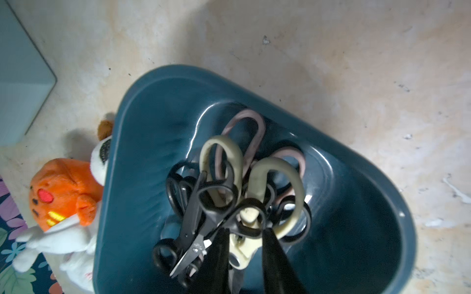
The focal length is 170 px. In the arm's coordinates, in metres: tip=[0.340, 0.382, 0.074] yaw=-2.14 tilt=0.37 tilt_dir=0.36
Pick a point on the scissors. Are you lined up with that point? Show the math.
Scissors: pixel (189, 221)
Where the gripper would land: (249, 216)
Gap right in the picture ≈ -0.051 m
Gap up in the picture ≈ -0.020 m
Picture right, in the arm's axes = (cos(yaw), sin(yaw)) = (cos(-2.14), sin(-2.14)) = (-0.539, -0.842)
Picture up, in the arm's axes = (-sin(yaw), cos(yaw)) = (0.842, -0.539)
Move = gap right · picture right + gap up · picture up = -0.051 · (-0.539, -0.842) + (-0.020) · (0.842, -0.539) = (0.011, 0.054) m
New position = tip + move = (0.340, 0.382) + (0.011, 0.054) = (0.351, 0.436) m
Length of the move = √(0.011² + 0.054²) = 0.055 m
Lined up (within 0.02 m)? 0.055 ≥ 0.02, so no
